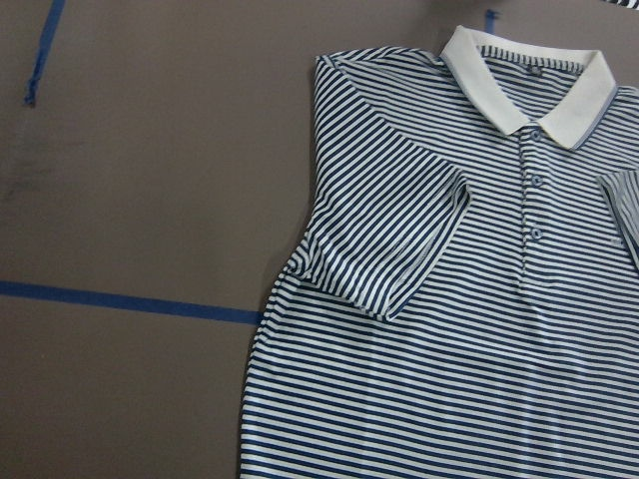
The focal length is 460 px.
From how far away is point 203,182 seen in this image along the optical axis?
0.372 metres

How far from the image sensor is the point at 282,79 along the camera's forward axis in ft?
1.357

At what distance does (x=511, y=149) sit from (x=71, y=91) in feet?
1.264

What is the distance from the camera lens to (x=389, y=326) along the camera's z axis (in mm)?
360

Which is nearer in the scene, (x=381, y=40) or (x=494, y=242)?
(x=494, y=242)

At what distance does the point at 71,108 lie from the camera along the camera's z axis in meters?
0.370

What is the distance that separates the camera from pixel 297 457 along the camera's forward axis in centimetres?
32.3

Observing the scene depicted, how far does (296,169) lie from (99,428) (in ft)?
0.787

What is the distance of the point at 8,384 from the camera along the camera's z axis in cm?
30.7

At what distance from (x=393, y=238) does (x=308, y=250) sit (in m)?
0.073

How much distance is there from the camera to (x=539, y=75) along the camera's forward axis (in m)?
0.463

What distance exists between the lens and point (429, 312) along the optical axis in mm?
370

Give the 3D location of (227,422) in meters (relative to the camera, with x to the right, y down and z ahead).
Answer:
(-0.065, 0.126, 0.324)

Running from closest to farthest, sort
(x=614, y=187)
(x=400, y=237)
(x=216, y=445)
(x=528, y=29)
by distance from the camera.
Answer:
(x=216, y=445) → (x=400, y=237) → (x=614, y=187) → (x=528, y=29)

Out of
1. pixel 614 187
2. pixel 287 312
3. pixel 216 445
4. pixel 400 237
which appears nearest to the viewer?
pixel 216 445

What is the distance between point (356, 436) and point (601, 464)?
0.195m

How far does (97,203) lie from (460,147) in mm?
312

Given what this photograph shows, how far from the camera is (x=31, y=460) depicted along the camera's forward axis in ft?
0.975

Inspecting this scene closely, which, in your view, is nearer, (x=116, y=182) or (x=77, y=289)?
(x=77, y=289)

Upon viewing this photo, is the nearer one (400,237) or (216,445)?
(216,445)

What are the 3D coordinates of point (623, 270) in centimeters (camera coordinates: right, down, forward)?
(27.1, 2.6, 41.4)

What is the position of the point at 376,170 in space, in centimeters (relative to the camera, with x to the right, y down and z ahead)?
(4.9, -6.2, 39.8)

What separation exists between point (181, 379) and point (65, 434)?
0.079m
